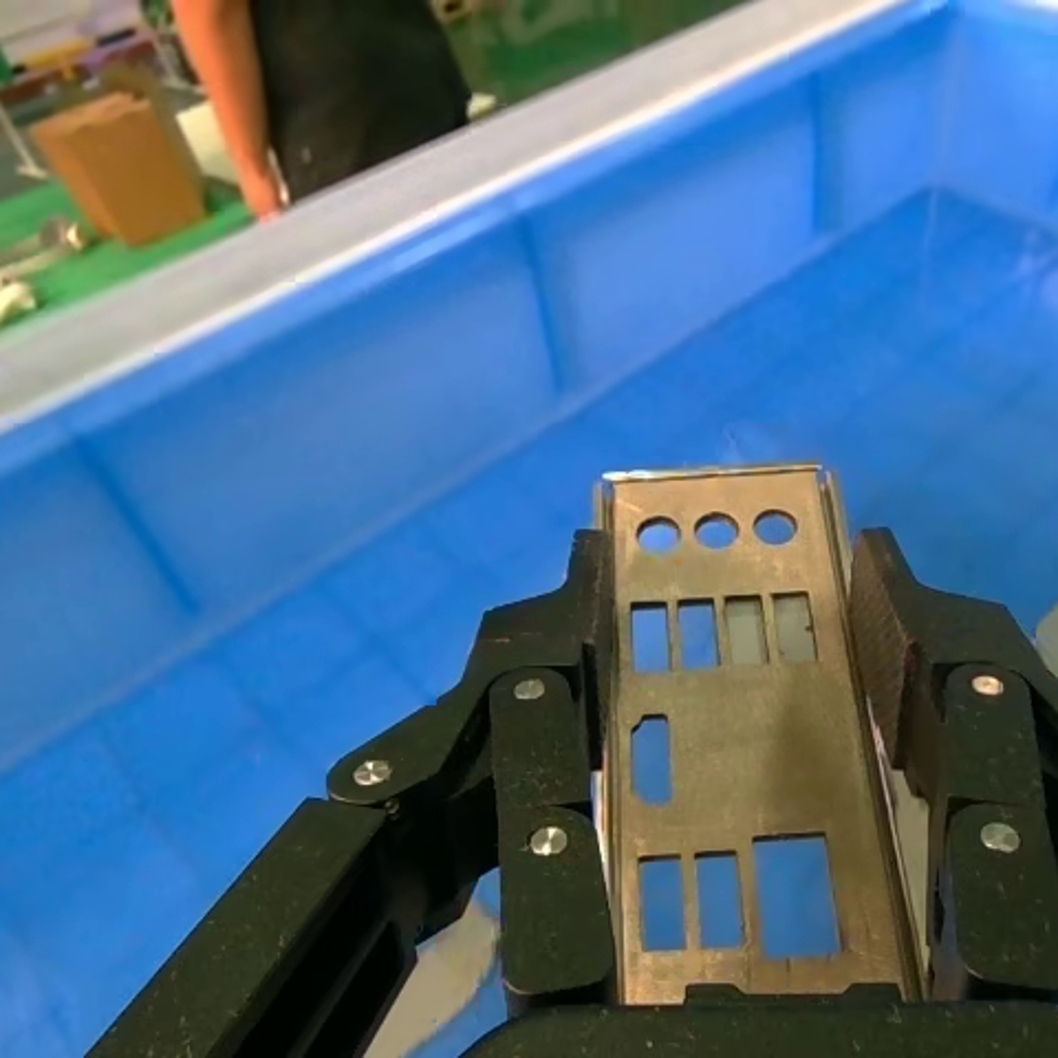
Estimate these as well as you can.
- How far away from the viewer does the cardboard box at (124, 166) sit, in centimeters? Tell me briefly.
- The distance between the lens and the cardboard box at (124, 166) is 186.3 cm.
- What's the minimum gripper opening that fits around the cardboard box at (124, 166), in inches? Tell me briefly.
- Measured across, the cardboard box at (124, 166) comes to 9.3 in.
